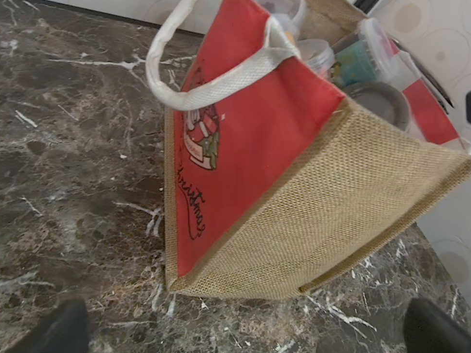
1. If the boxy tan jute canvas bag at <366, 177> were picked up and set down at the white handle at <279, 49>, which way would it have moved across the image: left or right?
left
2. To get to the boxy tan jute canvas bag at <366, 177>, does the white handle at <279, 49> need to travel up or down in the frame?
down
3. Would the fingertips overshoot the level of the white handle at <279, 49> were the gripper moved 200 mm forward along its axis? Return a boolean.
true
